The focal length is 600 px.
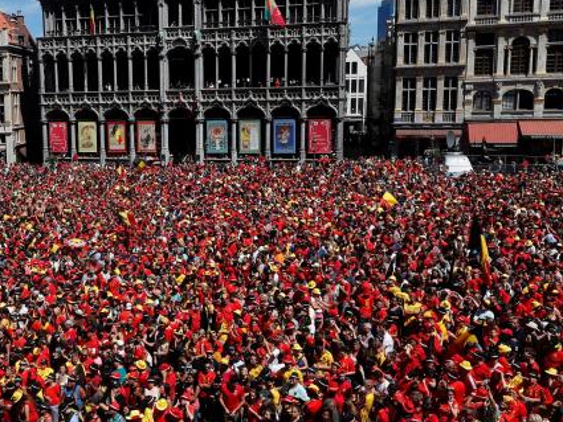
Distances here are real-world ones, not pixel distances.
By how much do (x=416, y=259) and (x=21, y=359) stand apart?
11.1 metres

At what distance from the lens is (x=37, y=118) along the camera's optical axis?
5394 cm

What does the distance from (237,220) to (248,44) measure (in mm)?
28506

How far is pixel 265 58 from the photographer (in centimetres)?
4796

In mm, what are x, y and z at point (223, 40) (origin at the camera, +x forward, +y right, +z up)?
(47586, -4806, 13809)

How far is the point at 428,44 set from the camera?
46.7 meters

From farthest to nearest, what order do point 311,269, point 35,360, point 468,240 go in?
1. point 468,240
2. point 311,269
3. point 35,360

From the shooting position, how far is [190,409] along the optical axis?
31.7 ft

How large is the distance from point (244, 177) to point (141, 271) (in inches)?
638

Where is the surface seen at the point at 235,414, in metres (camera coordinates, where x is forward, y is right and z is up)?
(10.18, -0.82, -3.36)

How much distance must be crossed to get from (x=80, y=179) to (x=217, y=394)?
25.9 meters

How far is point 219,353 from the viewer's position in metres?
11.8

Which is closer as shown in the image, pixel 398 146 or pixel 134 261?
pixel 134 261

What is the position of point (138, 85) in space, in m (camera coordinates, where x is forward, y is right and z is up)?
(48.91, -12.11, 10.61)

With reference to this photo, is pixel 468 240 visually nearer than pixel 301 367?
No

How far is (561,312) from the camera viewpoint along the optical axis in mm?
14146

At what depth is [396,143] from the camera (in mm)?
48828

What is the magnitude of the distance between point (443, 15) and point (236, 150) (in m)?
18.4

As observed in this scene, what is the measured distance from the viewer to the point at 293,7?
47477mm

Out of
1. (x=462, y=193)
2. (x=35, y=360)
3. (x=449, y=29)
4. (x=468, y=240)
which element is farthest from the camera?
(x=449, y=29)

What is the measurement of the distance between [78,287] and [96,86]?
3798cm

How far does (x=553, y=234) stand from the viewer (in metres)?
20.6

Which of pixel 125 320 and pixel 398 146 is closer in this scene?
pixel 125 320
